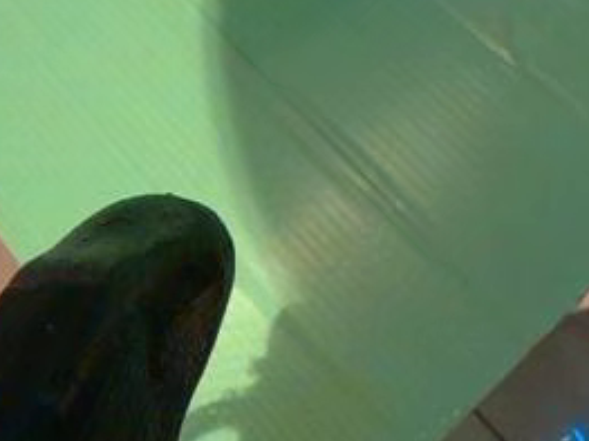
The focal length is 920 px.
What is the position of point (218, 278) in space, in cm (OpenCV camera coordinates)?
(-0.8, 0.6, 10.2)

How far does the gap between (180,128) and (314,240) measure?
0.051 m

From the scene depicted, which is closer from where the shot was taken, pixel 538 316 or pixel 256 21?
pixel 538 316

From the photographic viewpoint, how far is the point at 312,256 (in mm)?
235

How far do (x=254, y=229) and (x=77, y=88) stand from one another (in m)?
0.069

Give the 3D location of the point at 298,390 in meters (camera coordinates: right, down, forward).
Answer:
(0.002, 0.041, 0.226)

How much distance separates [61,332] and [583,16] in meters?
0.196

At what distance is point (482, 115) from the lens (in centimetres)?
23.3

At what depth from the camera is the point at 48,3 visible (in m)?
0.279

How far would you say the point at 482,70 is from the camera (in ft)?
0.775

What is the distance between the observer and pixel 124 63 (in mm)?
266

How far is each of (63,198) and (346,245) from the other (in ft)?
0.261

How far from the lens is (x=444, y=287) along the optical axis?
0.223 metres

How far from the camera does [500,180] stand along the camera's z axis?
0.227 meters

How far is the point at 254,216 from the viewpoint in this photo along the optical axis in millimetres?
242

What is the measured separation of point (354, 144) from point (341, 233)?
0.96 inches

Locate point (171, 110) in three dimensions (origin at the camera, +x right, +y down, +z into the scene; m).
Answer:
(-0.033, -0.030, 0.257)

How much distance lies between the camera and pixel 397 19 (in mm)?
247

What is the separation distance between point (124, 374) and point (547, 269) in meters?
0.159
